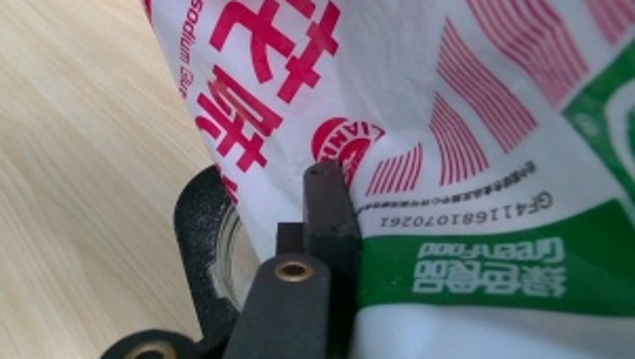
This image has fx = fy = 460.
Which of the two, pixel (87, 200) or pixel (289, 284), is further from the camera?
Pixel (87, 200).

Quick one: depth of pixel (190, 28) (cm)?
Approximately 10.3 cm.

What is the depth value of pixel (87, 187) (cm)?
Approximately 24.6 cm.

the camera and pixel (5, 61) less than 10 cm apart?
No.

From this vantage point, how far off is pixel (156, 133) (cm)?
Approximately 26.2 cm.

Estimate how far from the lens pixel (112, 114) is. Measure in cm.
Approximately 27.5 cm.

